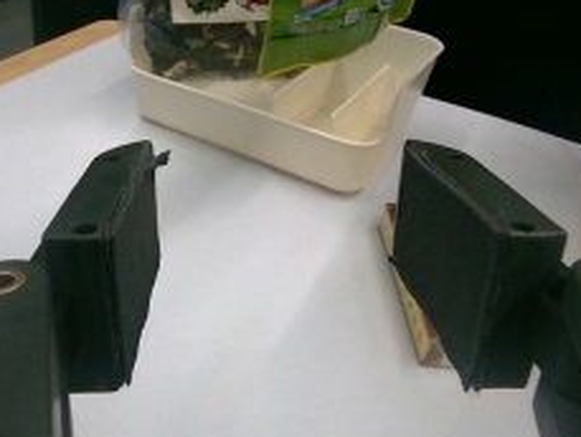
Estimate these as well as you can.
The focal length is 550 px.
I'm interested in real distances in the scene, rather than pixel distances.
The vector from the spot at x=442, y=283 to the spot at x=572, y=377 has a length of 0.026 meters.
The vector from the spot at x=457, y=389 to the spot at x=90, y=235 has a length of 0.275 meters.
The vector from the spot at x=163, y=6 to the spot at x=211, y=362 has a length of 0.284 meters.
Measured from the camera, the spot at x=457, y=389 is 0.307 meters away.
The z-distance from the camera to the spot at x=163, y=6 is 0.427 meters.
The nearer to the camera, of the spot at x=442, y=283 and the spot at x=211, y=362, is the spot at x=442, y=283.
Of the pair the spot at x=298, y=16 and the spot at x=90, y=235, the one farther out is the spot at x=298, y=16.
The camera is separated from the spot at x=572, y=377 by 0.075 meters.
